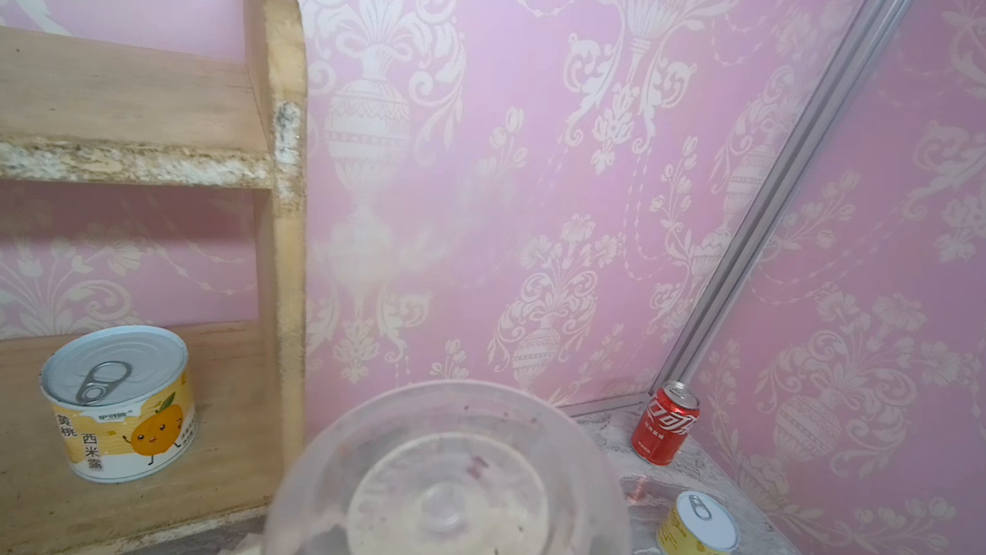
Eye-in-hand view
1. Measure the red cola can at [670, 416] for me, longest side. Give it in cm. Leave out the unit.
12.2
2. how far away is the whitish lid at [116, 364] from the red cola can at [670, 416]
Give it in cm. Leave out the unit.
64.0
